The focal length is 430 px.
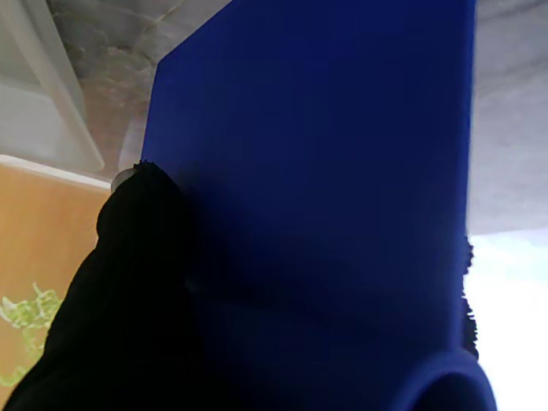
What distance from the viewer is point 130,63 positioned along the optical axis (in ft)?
0.699

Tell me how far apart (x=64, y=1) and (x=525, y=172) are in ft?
0.825

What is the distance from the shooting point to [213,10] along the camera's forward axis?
165 mm

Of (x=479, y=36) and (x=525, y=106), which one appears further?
(x=525, y=106)

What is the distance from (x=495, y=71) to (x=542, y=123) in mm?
49

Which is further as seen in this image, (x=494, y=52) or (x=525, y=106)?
(x=525, y=106)

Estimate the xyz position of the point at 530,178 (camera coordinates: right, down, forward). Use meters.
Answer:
(0.148, -0.015, 0.261)

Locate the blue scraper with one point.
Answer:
[332,138]

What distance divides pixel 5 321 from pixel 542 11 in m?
0.446

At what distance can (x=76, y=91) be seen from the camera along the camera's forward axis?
0.176 m

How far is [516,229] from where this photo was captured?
0.364 m

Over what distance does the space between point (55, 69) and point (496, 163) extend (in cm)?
22.6

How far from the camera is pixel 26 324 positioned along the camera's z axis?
388mm

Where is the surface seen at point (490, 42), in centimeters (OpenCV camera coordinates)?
(7.5, -5.6, 15.7)

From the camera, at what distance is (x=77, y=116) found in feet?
0.578

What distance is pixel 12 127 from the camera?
0.819 feet

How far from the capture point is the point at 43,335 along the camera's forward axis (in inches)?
15.38
